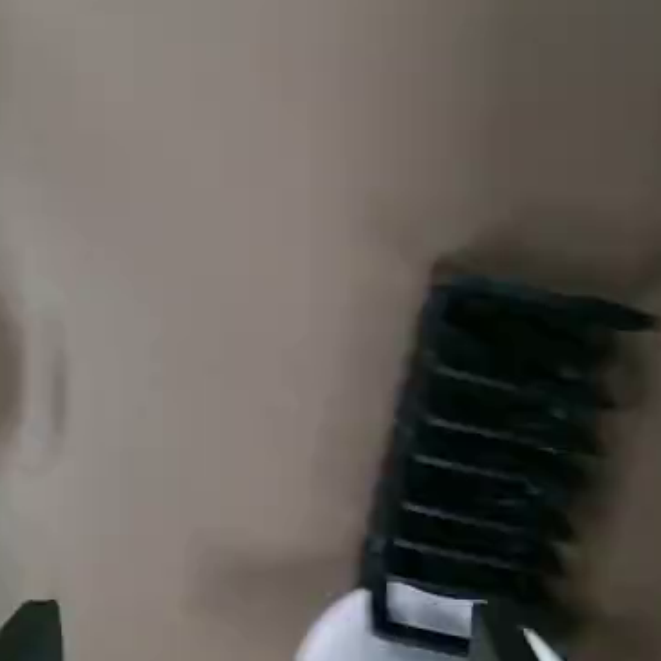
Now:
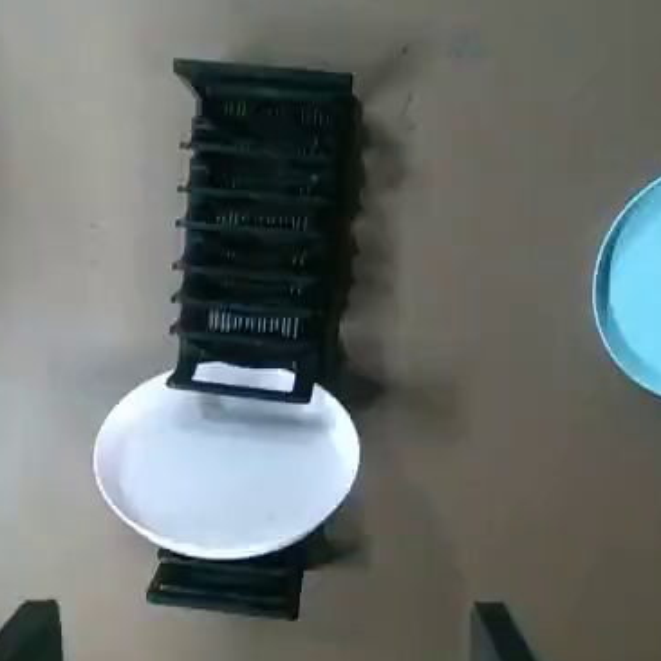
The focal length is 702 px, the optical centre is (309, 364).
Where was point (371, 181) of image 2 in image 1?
[610, 399]
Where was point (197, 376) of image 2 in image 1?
[392, 613]
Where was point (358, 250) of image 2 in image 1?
[582, 470]
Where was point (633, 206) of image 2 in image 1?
out of view
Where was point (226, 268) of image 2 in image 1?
[448, 492]
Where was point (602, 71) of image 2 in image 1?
out of view
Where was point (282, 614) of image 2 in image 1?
out of view
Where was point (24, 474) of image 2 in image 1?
out of view
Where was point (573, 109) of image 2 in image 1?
out of view
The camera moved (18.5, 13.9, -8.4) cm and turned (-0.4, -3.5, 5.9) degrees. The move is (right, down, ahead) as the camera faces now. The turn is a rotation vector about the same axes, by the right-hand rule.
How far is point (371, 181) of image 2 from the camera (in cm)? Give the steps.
In image 1: (610, 399)
Lens distortion: small
With the camera's turn undone = (610, 399) rotated by (0.4, 3.5, -5.9) degrees = (664, 361)
Parallax in x = 664 - 371 = 293 px
Pixels from centre = 664 - 309 = 355 px
Depth = (focal length · move right - pixels from centre · move ahead) / parallax = (702 · 18.5 - 355 · (-8.4)) / 293 = (12987 - (-2982)) / 293 = 15969 / 293 = 54.5 cm
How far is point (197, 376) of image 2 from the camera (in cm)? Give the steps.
In image 1: (392, 613)
Lens distortion: small
With the camera's turn undone = (392, 613) rotated by (0.4, 3.5, -5.9) degrees = (461, 598)
Parallax in x = 461 - 197 = 264 px
Pixels from centre = 461 - 309 = 152 px
Depth = (focal length · move right - pixels from centre · move ahead) / parallax = (702 · 18.5 - 152 · (-8.4)) / 264 = (12987 - (-1276.8)) / 264 = 14263.8 / 264 = 54.0 cm
